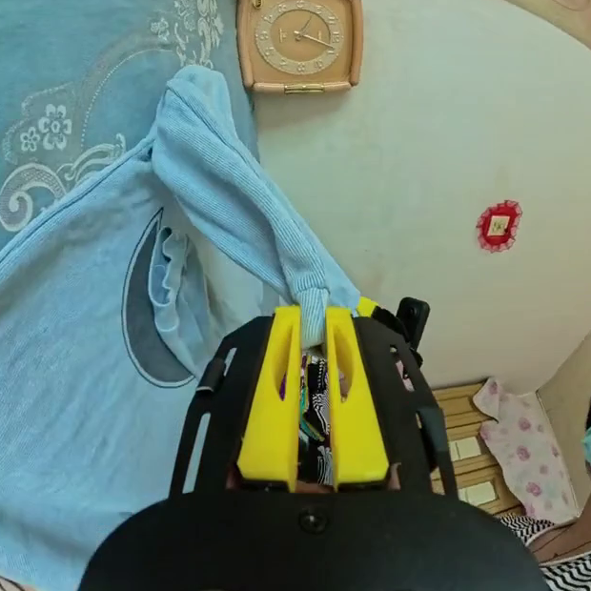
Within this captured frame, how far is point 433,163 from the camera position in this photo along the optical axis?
881mm

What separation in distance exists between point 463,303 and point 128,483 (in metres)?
1.607

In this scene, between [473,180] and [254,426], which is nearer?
[254,426]

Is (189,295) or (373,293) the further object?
(373,293)

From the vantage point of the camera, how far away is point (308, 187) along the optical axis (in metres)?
0.972

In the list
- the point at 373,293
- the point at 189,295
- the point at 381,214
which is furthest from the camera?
the point at 373,293

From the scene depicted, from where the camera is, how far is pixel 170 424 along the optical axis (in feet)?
0.945

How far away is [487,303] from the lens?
1.324 meters

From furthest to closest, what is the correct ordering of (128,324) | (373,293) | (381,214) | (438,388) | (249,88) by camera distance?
(438,388) → (373,293) → (381,214) → (249,88) → (128,324)

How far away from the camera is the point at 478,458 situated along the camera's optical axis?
56.69 inches

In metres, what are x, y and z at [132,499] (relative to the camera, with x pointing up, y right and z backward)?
(-0.195, -0.166, -0.187)

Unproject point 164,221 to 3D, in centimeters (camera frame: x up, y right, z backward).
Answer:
(9.4, -16.4, -30.8)

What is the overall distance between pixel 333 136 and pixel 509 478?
2.351 meters

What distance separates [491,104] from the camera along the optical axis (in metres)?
0.688

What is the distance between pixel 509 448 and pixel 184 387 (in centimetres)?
230.9

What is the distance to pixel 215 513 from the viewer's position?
4.5cm

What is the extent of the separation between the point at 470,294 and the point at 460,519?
1.559 m

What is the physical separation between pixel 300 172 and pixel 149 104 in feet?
2.409

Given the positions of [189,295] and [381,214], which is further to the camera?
[381,214]

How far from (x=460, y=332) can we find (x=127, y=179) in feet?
5.876

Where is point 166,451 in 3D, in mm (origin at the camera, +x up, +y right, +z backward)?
(-183, -159, -267)

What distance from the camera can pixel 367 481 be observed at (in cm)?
5.6

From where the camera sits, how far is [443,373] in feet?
5.900
